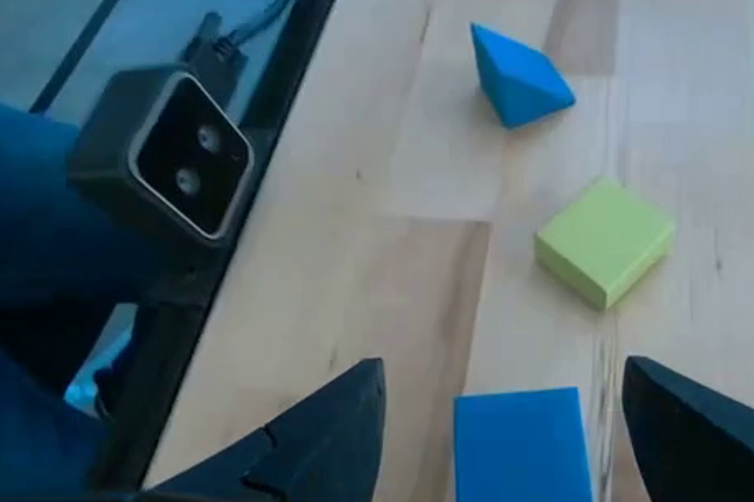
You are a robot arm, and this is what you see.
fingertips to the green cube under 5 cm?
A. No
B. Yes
A.

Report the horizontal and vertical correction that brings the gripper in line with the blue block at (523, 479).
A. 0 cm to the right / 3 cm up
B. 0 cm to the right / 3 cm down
B.

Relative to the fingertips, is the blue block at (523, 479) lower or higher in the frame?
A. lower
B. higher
A.

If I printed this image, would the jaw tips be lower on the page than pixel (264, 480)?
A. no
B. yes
A.

